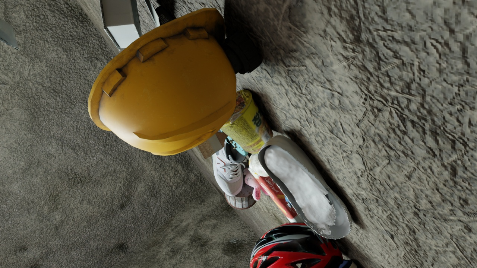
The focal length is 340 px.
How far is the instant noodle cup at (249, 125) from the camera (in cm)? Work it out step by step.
Edges: (235, 103), (272, 135)
Real size across the line of sight ≈ 9.9 cm
Size in pixels = sqrt((272 - 235)^2 + (135 - 103)^2) = 49 px
Distance = focal length * real size / size in pixels = 340 * 9.9 / 49 = 68.7 cm
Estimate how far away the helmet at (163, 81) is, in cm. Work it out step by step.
Edges: (221, 15), (119, 138)
Real size across the line of sight ≈ 24.2 cm
Size in pixels = sqrt((221 - 119)^2 + (138 - 15)^2) = 160 px
Distance = focal length * real size / size in pixels = 340 * 24.2 / 160 = 51.4 cm
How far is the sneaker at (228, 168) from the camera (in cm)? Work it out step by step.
Edges: (230, 143), (225, 193)
Real size across the line of sight ≈ 15.1 cm
Size in pixels = sqrt((230 - 225)^2 + (193 - 143)^2) = 50 px
Distance = focal length * real size / size in pixels = 340 * 15.1 / 50 = 102.7 cm
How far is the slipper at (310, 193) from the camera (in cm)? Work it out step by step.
Edges: (268, 139), (343, 237)
Real size across the line of sight ≈ 24.0 cm
Size in pixels = sqrt((343 - 268)^2 + (237 - 139)^2) = 123 px
Distance = focal length * real size / size in pixels = 340 * 24.0 / 123 = 66.3 cm
